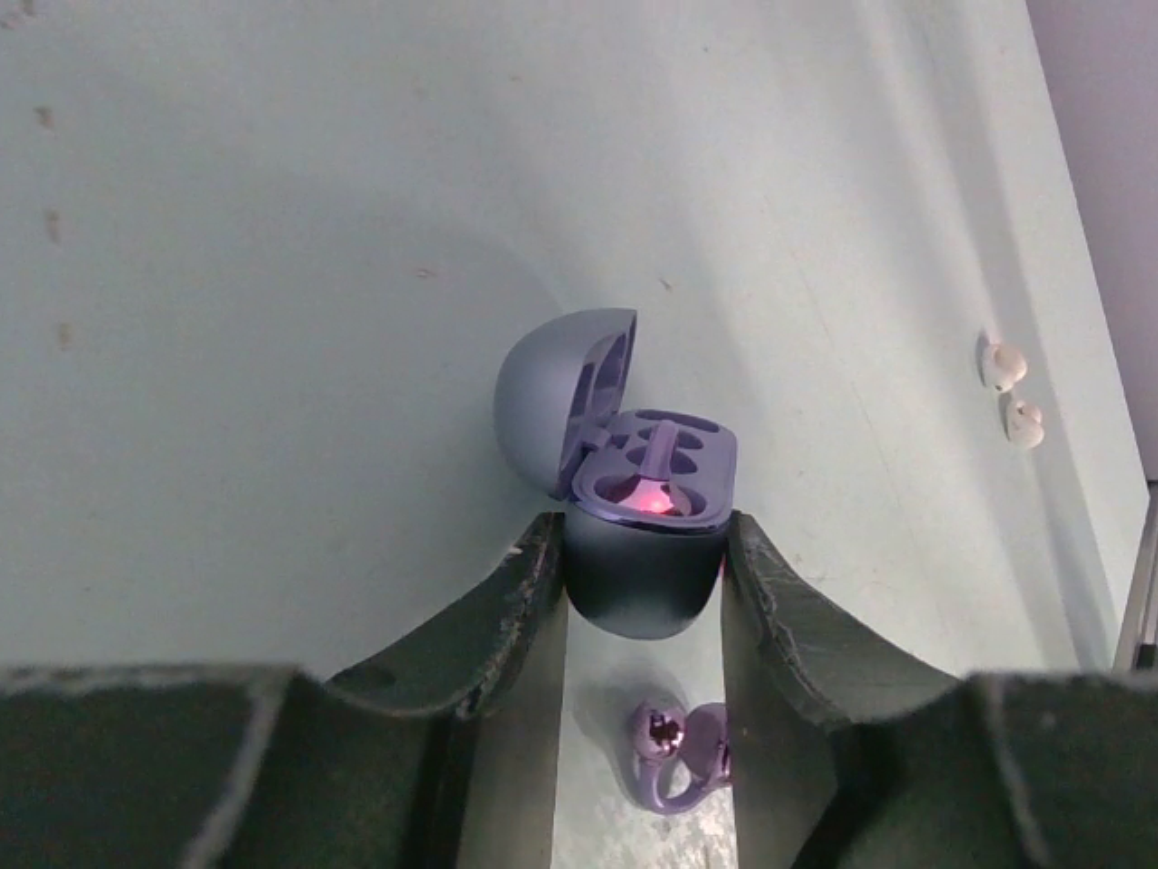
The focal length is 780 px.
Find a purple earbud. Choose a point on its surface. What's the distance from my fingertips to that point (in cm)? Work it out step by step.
Where the fingertips would meet: pixel (652, 535), depth ~ 14.9 cm
Purple earbud: pixel (679, 737), depth ~ 17.4 cm
Ahead = object depth - fingertip depth = 17.4 - 14.9 = 2.5 cm
Right of the fingertips ~ 0.6 cm
Down from the fingertips ~ 4.9 cm
Distance = sqrt(ahead**2 + right**2 + down**2) = sqrt(2.5**2 + 0.6**2 + 4.9**2) = 5.5 cm
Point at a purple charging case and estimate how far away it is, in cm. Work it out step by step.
Location: (635, 466)
Edges: (559, 319), (697, 614)
Apparent span = sqrt((697 - 559)**2 + (614 - 319)**2) = 326 px
Actual span ~ 5.6 cm
Depth = focal length * actual span / apparent span = 780 * 5.6 / 326 = 13.4 cm
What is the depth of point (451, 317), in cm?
15.0
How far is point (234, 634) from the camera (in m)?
0.114
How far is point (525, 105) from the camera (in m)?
0.173
